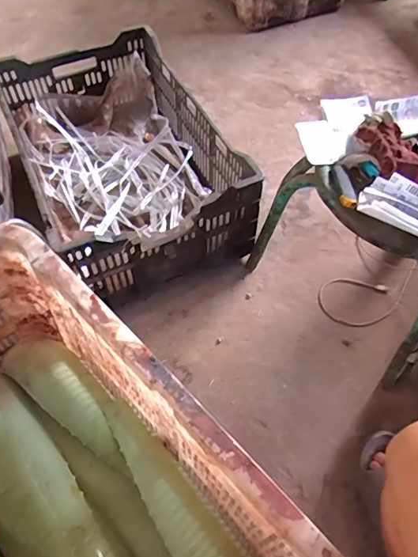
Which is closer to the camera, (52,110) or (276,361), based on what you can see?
(276,361)

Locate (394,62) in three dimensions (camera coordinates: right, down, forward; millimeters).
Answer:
(655, -760, 1598)

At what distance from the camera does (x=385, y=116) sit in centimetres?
70.9

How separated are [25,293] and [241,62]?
1230 millimetres

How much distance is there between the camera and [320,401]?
86.2cm

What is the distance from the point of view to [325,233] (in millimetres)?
1053

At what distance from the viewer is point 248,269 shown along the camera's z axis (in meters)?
1.024

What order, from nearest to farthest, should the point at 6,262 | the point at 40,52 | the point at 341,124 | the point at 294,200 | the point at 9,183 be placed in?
the point at 6,262 < the point at 341,124 < the point at 9,183 < the point at 294,200 < the point at 40,52

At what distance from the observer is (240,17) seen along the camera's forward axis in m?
1.656

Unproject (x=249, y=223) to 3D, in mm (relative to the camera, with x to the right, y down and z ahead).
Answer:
(83, -113, 932)

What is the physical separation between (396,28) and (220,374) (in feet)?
5.253

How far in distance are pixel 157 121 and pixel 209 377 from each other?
0.731 m

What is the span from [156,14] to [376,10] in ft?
2.830

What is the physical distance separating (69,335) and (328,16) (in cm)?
169.0

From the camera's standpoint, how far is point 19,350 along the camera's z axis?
739 millimetres

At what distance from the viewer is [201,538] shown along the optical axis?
1.898 ft

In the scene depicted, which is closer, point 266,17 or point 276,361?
point 276,361

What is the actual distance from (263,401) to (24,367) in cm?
43.4

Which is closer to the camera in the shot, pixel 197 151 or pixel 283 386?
pixel 283 386

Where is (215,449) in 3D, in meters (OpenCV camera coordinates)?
(0.006, 0.170, 0.449)

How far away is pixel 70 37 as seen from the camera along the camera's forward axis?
1.683 meters

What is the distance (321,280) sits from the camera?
99.8cm

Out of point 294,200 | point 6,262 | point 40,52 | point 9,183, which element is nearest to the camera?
point 6,262
